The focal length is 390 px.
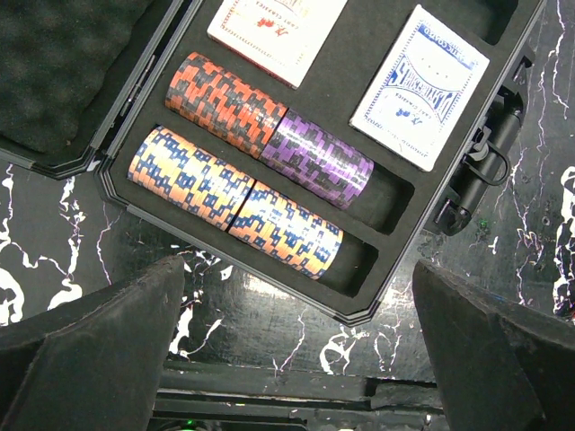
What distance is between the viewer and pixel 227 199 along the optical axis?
0.783 ft

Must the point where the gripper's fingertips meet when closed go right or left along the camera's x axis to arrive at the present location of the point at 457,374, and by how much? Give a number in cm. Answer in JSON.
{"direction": "right", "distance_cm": 4.3}

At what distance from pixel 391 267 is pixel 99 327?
0.721 ft

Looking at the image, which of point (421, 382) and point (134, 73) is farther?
point (421, 382)

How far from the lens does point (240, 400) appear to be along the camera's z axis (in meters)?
0.33

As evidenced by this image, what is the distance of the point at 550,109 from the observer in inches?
13.33

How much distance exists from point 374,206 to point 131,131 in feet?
0.57

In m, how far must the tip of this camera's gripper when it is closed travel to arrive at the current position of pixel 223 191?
0.10

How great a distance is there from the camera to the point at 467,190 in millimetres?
311

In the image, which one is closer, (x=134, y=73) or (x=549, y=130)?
(x=134, y=73)

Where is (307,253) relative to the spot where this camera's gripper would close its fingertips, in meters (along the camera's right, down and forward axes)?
(0.009, 0.005, 0.099)

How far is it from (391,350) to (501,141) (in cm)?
20.0

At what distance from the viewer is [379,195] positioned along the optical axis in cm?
28.7

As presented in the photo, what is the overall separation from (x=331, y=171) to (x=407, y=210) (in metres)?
0.07

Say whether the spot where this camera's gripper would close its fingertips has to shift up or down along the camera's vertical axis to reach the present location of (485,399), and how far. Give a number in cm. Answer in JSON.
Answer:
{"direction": "down", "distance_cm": 2.4}

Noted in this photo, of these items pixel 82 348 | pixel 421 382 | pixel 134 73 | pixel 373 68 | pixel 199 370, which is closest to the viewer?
pixel 82 348

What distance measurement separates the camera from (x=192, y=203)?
0.788 feet

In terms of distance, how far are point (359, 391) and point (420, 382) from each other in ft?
0.18

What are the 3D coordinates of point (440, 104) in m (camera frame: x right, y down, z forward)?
(0.105, -0.076, 0.262)

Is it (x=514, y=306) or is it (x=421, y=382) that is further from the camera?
(x=421, y=382)

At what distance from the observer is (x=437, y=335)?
0.12 metres

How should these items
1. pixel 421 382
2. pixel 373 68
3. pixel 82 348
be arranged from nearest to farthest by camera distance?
pixel 82 348
pixel 373 68
pixel 421 382

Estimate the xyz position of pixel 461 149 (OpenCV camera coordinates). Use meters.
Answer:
(0.125, -0.047, 0.273)

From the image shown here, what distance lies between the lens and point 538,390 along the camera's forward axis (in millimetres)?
68

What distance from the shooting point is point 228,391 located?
0.33 metres

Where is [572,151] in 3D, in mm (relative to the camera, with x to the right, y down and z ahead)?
(263, -59, 345)

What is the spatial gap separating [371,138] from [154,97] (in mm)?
142
